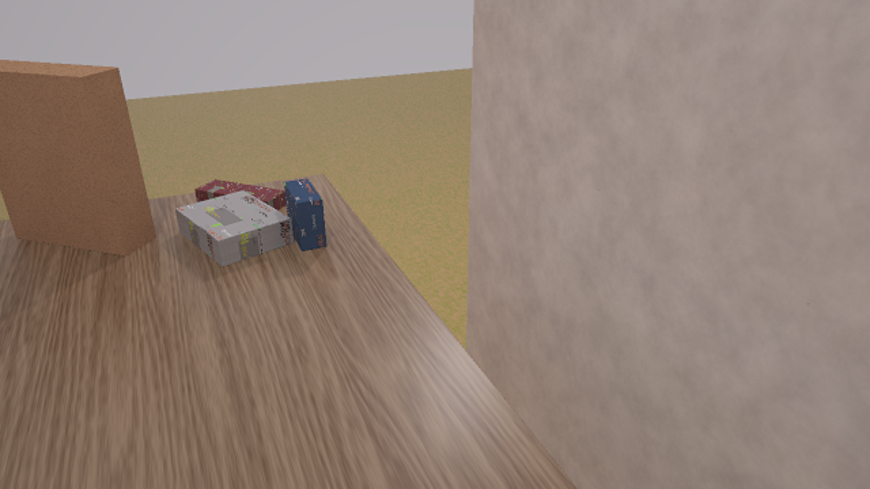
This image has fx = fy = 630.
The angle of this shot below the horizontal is 27 degrees.
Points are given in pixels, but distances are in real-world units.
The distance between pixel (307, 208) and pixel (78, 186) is 12 inches.
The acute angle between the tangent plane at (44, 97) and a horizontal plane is 90 degrees.
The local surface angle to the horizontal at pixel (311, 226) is 90 degrees.
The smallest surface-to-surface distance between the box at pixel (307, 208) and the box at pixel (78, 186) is 8 inches.
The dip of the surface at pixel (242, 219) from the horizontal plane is 0 degrees.
